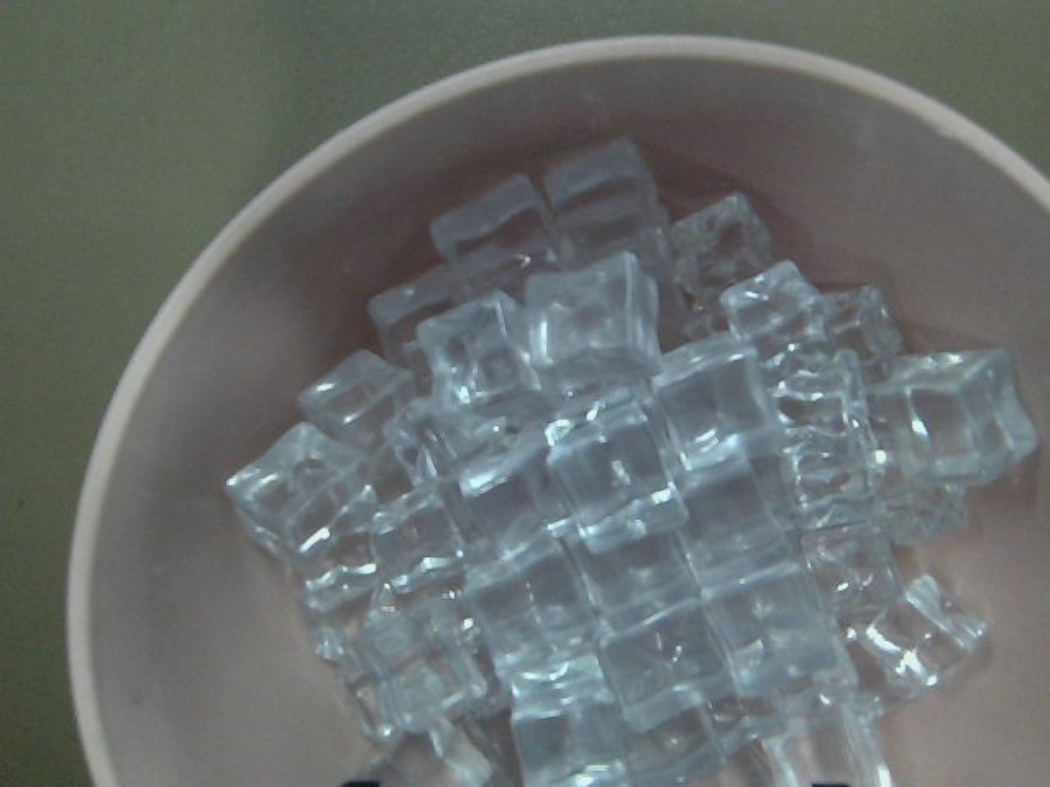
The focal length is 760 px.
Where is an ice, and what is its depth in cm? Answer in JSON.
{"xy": [494, 241], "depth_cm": 16.2}
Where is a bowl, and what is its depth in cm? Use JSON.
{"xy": [202, 687], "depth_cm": 15.6}
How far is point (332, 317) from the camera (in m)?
0.168
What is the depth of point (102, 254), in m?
0.215
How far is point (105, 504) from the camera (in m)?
0.126
